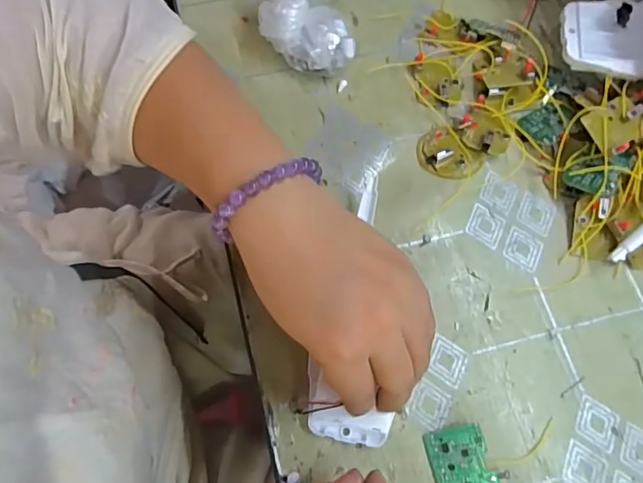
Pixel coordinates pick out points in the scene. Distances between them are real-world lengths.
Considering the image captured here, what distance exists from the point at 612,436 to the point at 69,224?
482 millimetres

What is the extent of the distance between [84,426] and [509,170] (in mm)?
337

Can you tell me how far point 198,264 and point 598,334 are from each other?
329mm

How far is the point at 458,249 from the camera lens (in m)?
0.340

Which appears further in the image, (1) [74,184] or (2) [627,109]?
(1) [74,184]

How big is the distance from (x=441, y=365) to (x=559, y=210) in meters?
0.147

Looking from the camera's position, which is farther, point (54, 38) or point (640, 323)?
point (640, 323)

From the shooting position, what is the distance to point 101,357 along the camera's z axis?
31.9 cm

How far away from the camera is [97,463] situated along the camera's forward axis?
282mm

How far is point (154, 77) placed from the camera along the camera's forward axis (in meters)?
0.260

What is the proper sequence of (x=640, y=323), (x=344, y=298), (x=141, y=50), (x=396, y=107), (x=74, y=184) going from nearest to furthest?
(x=344, y=298), (x=141, y=50), (x=640, y=323), (x=396, y=107), (x=74, y=184)

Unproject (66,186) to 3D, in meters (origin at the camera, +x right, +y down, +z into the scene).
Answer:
(-0.415, -0.089, 0.774)

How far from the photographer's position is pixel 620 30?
14.80 inches

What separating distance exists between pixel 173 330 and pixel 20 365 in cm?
19.3

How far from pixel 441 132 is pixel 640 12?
172 millimetres

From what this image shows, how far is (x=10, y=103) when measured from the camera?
0.822 ft

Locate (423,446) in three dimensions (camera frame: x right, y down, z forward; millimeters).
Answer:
(63, 126, 292)

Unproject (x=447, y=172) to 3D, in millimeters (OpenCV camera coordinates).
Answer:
(93, -50, 358)

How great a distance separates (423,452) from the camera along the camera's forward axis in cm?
29.0

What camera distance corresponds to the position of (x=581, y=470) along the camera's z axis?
292 millimetres

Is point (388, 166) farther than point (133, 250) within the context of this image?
No

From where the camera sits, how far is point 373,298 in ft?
0.738

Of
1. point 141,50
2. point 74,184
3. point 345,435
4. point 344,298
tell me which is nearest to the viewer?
point 344,298
